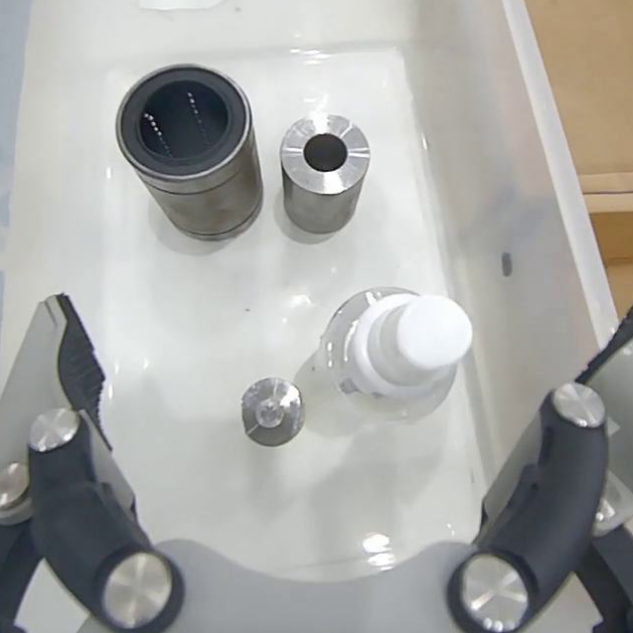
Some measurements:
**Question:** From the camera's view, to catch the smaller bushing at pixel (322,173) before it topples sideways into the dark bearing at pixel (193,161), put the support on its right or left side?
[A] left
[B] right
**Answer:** [A] left

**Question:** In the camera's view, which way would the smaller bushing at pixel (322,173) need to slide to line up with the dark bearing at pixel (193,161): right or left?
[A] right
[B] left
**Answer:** [B] left

